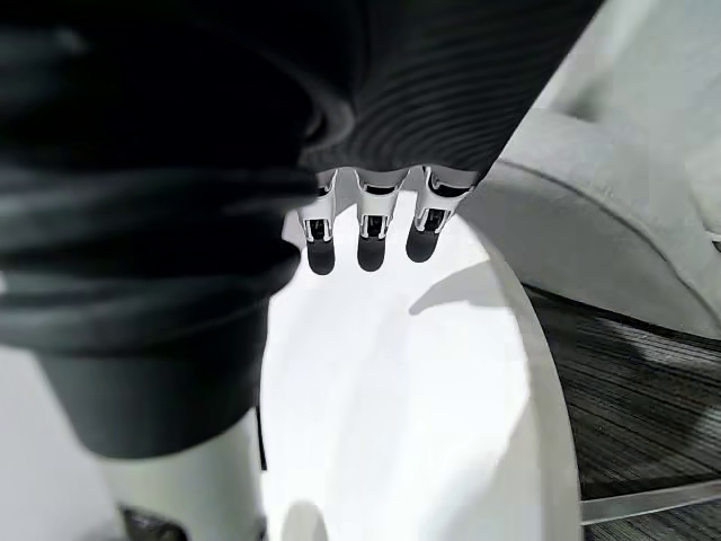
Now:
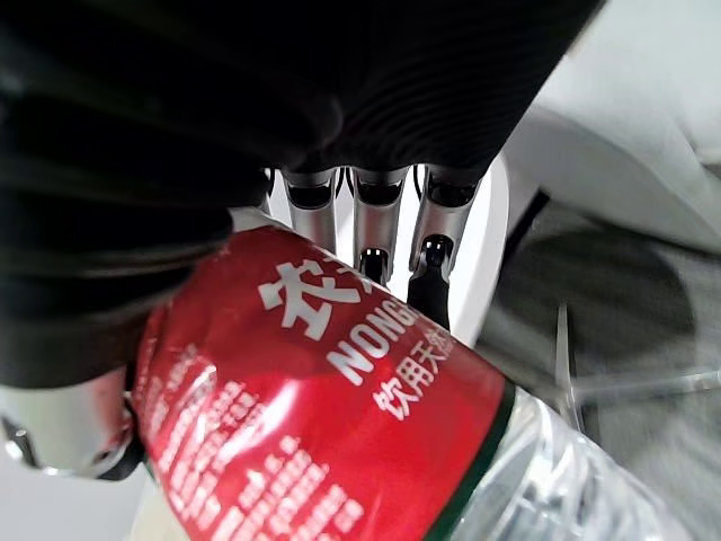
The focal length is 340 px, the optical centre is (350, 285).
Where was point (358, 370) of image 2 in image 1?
out of view
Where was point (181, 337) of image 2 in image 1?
out of view
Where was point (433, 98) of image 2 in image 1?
on the gripper
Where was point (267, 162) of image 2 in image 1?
on the gripper
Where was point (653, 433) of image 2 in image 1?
out of view
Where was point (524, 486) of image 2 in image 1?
out of view
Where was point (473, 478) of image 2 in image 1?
out of view
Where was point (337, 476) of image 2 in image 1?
out of view
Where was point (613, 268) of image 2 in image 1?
[569, 348]
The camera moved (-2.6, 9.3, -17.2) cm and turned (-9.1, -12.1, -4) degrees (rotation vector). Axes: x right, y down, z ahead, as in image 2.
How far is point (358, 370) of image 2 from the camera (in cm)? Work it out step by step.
Match in image 1: out of view, so can't triangulate
Depth: about 6.8 cm
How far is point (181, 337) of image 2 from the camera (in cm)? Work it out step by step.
Match in image 1: out of view, so can't triangulate
Depth: about 7.0 cm
